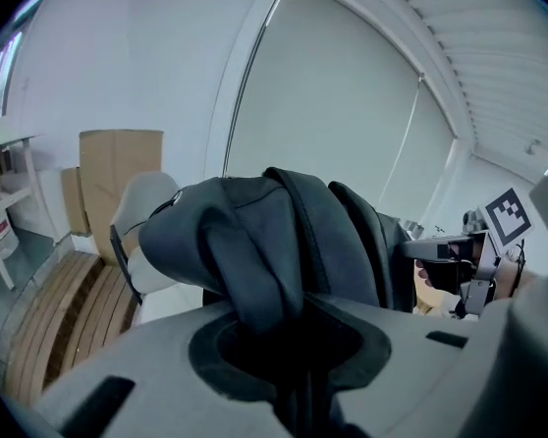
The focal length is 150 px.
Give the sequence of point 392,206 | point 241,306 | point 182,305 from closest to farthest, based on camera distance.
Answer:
point 241,306
point 182,305
point 392,206

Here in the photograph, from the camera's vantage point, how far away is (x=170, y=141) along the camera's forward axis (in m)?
0.70

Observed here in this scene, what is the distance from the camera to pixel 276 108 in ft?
2.98

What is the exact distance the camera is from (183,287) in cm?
56.6

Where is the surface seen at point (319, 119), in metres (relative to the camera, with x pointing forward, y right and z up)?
(0.999, 0.346, 0.782)

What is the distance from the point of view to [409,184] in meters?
1.56

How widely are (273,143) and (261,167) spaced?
19.7 cm

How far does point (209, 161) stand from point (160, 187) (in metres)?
0.32

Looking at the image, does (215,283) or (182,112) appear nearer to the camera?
(215,283)

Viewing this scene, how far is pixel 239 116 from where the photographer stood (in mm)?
883

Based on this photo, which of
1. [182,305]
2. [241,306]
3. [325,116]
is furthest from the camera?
[325,116]

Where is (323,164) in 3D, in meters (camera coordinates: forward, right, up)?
(1.200, 0.425, 0.477)

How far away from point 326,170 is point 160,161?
123.9 cm

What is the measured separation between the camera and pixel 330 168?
1.23 m

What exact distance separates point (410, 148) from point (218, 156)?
6.808 ft

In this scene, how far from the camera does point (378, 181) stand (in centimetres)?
142.7

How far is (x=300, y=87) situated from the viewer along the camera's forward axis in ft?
2.80

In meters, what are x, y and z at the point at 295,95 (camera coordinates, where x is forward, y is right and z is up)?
(0.880, 0.138, 0.887)

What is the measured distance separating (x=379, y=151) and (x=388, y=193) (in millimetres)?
592

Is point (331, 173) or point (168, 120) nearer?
point (168, 120)

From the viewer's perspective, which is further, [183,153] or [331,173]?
[331,173]

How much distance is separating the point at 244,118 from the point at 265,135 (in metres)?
0.19

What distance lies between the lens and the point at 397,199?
1639mm
